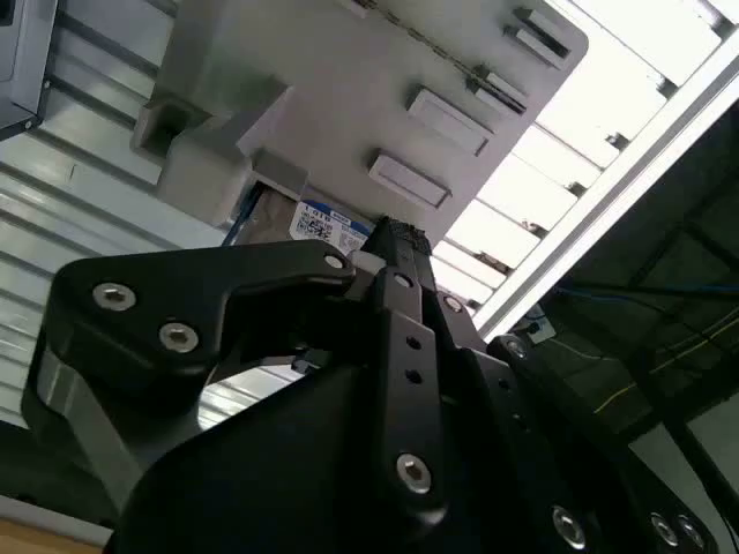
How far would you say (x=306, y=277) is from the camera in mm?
102

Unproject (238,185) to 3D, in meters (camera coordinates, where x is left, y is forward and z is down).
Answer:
(0.050, 0.177, -0.035)

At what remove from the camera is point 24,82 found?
0.281 m

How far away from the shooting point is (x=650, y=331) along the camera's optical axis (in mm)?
1363

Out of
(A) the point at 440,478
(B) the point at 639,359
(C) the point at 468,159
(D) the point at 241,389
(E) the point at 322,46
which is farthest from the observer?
(B) the point at 639,359

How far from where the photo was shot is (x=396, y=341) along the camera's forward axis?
3.54 inches

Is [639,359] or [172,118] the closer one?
[172,118]

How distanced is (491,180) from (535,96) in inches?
2.42

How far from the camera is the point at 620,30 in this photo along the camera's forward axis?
0.885ft

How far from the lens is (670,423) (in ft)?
4.064

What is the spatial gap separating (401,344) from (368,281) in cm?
3.3

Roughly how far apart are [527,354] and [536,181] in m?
0.235

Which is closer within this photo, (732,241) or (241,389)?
(241,389)

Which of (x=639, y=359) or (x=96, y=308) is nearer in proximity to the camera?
(x=96, y=308)

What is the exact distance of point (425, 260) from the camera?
0.149 m

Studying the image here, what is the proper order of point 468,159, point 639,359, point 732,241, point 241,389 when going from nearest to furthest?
point 468,159, point 241,389, point 732,241, point 639,359

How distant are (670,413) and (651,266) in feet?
1.370

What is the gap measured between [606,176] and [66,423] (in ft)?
1.113

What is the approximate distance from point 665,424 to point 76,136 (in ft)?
4.856

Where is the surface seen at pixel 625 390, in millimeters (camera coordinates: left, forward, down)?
(-876, 1543, 394)

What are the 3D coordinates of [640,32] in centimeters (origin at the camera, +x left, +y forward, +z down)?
(-16.3, 27.0, -14.5)

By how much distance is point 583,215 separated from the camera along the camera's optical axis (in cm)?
33.5

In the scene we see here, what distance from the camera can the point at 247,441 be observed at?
0.065 metres
